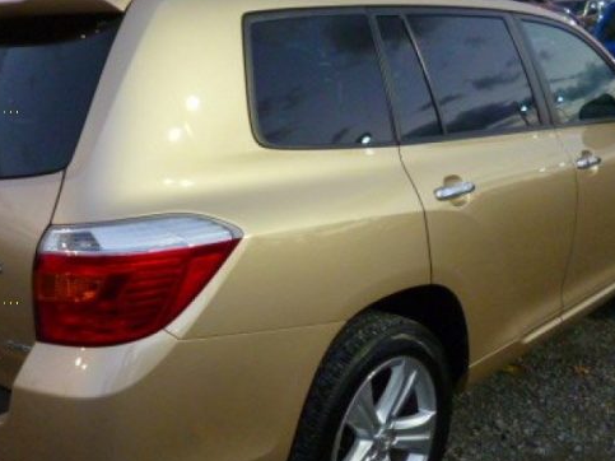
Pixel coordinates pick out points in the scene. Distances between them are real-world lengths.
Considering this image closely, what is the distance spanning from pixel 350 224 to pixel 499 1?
1.59m

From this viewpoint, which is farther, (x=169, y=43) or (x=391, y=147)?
(x=391, y=147)

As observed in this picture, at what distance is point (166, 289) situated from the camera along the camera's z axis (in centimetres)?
175

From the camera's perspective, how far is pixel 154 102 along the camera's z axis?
6.10ft

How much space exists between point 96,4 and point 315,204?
807 millimetres

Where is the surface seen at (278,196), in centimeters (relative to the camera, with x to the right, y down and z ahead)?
(-8, -9, 198)

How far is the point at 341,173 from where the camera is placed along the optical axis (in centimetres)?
218

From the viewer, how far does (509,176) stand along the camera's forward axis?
9.14 feet

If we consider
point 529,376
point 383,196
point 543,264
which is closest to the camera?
point 383,196

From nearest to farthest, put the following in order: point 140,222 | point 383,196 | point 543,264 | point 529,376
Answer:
1. point 140,222
2. point 383,196
3. point 543,264
4. point 529,376

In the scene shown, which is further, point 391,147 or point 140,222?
point 391,147

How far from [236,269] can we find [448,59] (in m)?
1.38

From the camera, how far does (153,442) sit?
5.83ft

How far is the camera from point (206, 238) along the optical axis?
1.80 m

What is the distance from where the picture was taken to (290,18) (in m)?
2.28

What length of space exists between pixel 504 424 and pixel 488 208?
44.9 inches

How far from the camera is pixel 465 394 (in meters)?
3.53

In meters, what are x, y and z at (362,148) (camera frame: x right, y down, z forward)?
(0.17, -0.25, 2.30)

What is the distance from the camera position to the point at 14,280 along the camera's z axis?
1811mm

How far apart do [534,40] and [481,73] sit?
0.53 meters

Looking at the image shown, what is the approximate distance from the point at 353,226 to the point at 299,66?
0.53 metres

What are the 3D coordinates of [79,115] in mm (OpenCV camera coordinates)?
(-589, -298, 1871)

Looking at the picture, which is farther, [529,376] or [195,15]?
[529,376]
